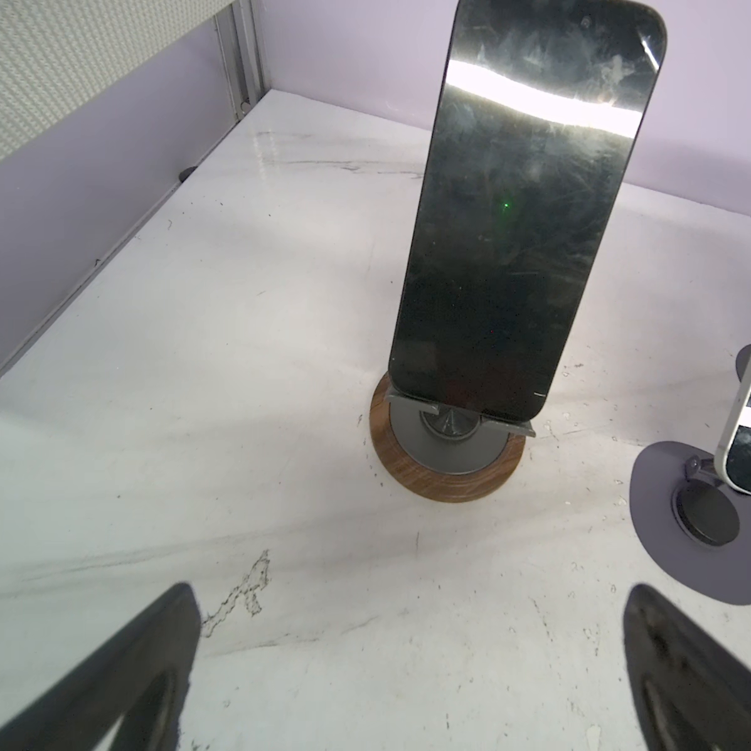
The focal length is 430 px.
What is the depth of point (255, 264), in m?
0.310
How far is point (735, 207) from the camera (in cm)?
44.1
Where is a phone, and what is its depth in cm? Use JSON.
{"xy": [553, 64], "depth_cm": 14.5}
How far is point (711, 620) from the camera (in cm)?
21.5
